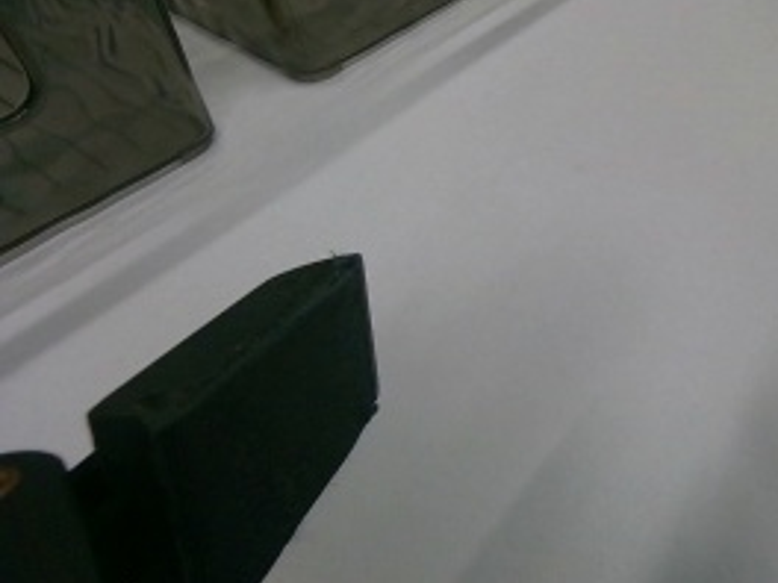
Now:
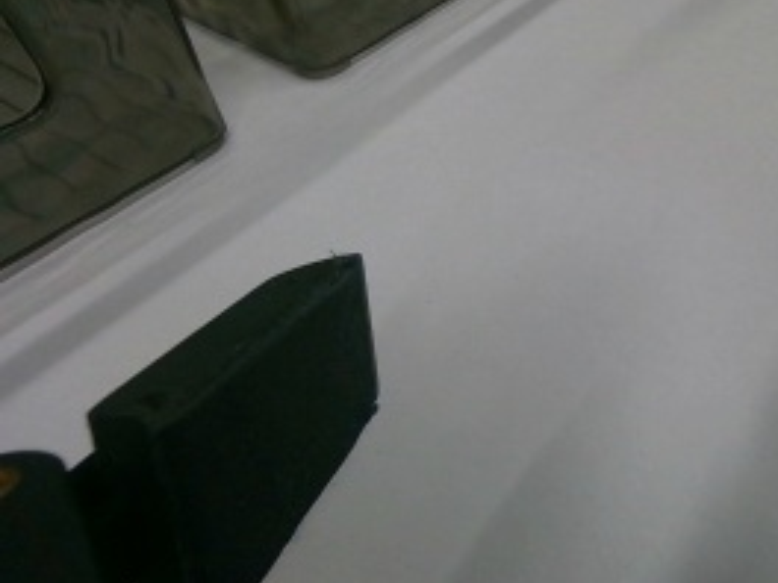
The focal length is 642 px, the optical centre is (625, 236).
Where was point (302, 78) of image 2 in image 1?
[293, 81]
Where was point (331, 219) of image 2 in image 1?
[315, 223]
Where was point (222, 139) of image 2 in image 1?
[209, 140]
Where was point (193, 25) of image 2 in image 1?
[187, 25]
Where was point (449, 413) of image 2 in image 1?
[421, 422]
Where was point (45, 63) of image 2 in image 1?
[33, 61]
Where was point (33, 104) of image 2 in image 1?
[20, 102]
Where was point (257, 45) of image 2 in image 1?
[251, 46]
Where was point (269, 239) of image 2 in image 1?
[252, 241]
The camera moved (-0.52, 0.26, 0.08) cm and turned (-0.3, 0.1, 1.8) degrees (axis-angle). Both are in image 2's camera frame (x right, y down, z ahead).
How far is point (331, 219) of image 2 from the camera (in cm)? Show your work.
In image 1: (315, 223)
Lens distortion: small
Corrected for the turn = (315, 223) rotated by (0.3, -0.1, -1.8) degrees = (313, 229)
Parallax in x = 313 − 331 = -18 px
Pixels from centre = 313 − 625 = -312 px
Depth = (focal length × move right − pixels from centre × move ahead) / parallax = (642 × (-0.52) − (-312) × 0.08) / (-18) = (-333.84 − (-24.96)) / (-18) = -308.88 / (-18) = 17.2 cm
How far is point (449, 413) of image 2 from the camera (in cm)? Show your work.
In image 1: (421, 422)
Lens distortion: small
Corrected for the turn = (421, 422) rotated by (0.3, -0.1, -1.8) degrees = (426, 425)
Parallax in x = 426 − 449 = -23 px
Pixels from centre = 426 − 625 = -199 px
Depth = (focal length × move right − pixels from centre × move ahead) / parallax = (642 × (-0.52) − (-199) × 0.08) / (-23) = (-333.84 − (-15.92)) / (-23) = -317.92 / (-23) = 13.8 cm
